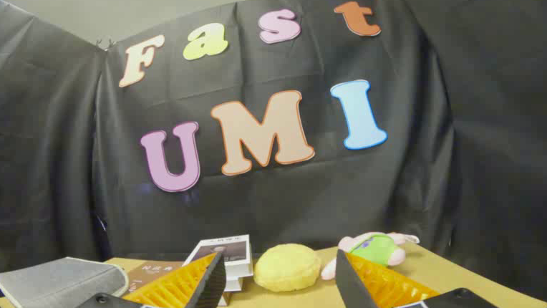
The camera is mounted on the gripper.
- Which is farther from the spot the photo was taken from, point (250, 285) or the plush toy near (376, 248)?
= point (250, 285)
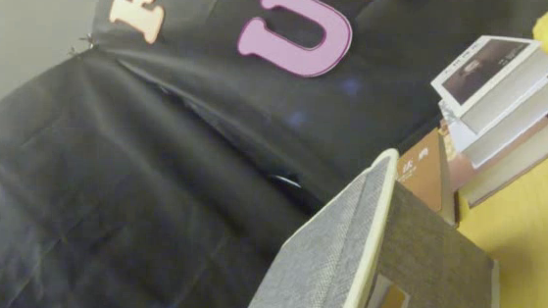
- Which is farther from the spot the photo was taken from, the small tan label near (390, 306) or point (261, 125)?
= point (261, 125)
